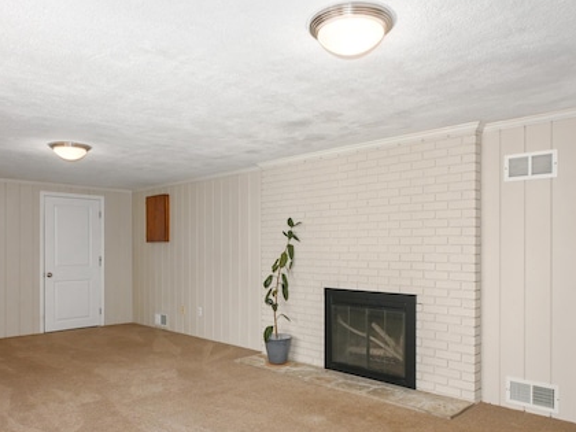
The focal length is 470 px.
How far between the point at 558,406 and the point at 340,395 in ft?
5.40

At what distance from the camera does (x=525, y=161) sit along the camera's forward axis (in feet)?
12.5

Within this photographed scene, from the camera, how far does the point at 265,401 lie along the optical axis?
3.88m

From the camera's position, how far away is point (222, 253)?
20.6ft

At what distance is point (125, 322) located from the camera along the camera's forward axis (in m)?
7.80

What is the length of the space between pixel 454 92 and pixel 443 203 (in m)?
1.25

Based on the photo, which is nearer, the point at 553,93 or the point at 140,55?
the point at 140,55

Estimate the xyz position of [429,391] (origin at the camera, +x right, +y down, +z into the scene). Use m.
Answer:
(1.23, 1.53, 4.08)

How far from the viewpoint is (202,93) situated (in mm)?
3079

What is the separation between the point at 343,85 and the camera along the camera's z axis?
2.97m

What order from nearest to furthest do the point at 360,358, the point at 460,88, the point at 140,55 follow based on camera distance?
1. the point at 140,55
2. the point at 460,88
3. the point at 360,358

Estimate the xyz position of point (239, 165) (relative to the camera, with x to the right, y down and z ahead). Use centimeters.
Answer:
(-59, -60, 573)

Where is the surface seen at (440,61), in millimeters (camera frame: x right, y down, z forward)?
(802, -811, 2583)

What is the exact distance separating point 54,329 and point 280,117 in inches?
216

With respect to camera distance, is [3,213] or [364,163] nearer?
[364,163]

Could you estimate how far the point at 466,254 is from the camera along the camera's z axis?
3970 millimetres

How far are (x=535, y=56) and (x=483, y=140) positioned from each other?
1.54 meters

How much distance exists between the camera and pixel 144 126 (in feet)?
12.7

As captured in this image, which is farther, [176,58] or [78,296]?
[78,296]

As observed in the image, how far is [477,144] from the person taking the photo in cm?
401

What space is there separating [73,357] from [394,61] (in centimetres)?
485

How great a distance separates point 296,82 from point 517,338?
2644mm

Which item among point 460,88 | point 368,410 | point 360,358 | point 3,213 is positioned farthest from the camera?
point 3,213
